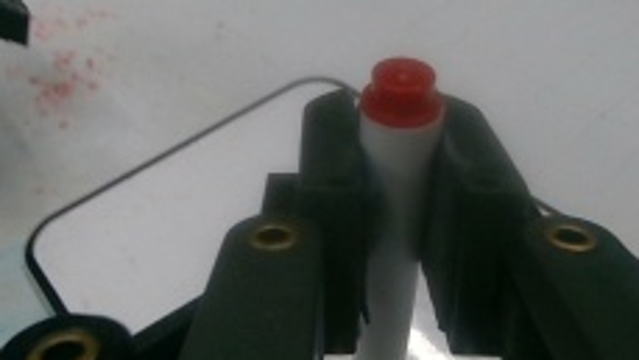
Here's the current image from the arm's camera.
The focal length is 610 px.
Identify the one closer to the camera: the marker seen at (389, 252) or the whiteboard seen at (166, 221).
Going with the marker.
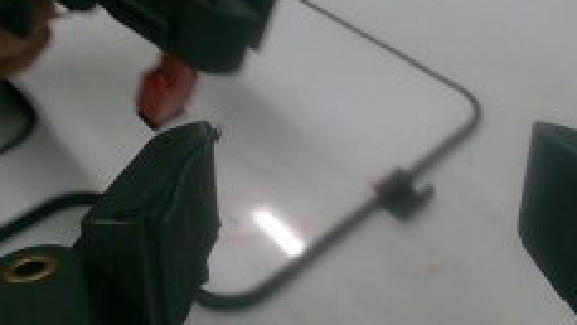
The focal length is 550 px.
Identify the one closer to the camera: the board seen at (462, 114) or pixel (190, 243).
Going with pixel (190, 243).
